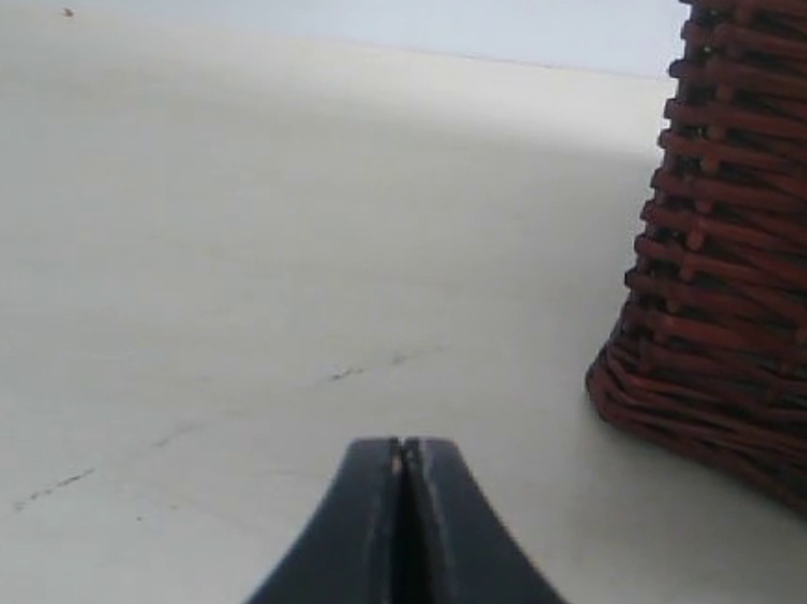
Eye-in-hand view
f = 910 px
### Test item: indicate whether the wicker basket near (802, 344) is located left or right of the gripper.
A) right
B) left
A) right

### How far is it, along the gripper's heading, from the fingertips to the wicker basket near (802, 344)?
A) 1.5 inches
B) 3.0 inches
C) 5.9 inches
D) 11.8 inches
C) 5.9 inches

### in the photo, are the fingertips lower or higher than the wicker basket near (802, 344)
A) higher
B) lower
B) lower

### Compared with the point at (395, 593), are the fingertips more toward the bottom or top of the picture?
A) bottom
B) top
B) top

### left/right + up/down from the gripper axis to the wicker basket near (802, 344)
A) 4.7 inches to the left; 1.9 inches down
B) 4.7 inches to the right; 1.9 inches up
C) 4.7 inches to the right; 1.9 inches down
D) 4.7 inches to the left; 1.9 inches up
C) 4.7 inches to the right; 1.9 inches down

